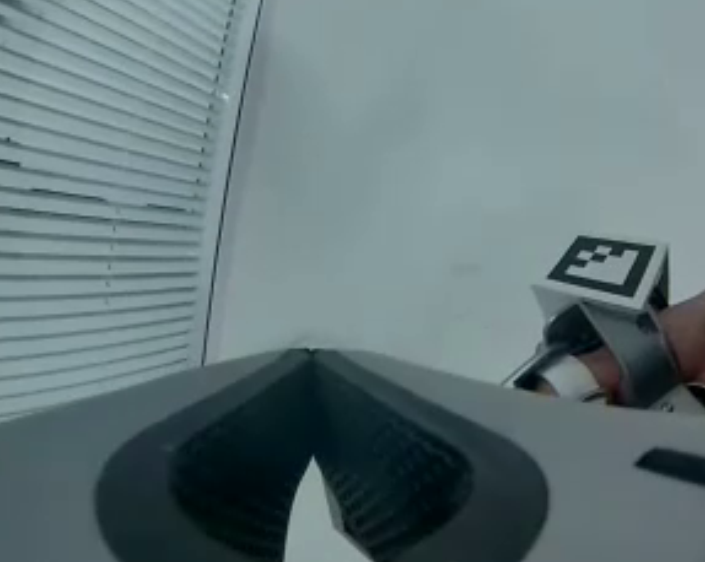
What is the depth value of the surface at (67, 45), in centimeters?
around 27.8 centimeters
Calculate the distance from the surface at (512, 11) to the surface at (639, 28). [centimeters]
around 22.5 centimeters
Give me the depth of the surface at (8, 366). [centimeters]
around 31.6 centimeters
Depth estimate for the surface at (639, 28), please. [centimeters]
around 43.8 centimeters
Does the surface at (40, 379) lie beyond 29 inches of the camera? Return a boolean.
false
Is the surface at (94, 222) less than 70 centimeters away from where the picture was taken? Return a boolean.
true
